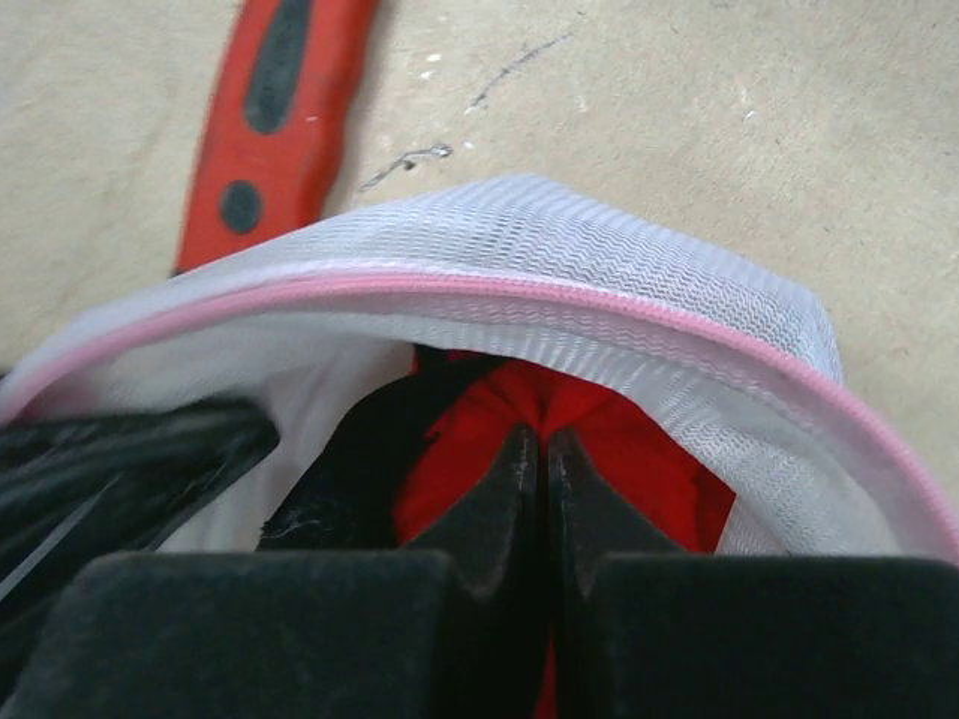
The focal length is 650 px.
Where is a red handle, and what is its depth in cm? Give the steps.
Location: (270, 153)
Edge pixels: (209, 119), (342, 150)
Span in pixels = √((342 - 209)² + (150 - 119)²) = 137 px
Physical span ≈ 3.5 cm
Distance = focal length × physical span / span in pixels = 650 × 3.5 / 137 = 16.6 cm
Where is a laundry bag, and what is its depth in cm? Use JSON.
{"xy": [499, 268], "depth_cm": 9.6}
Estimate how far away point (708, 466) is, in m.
0.117
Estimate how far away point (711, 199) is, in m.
0.179
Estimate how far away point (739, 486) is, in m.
0.116
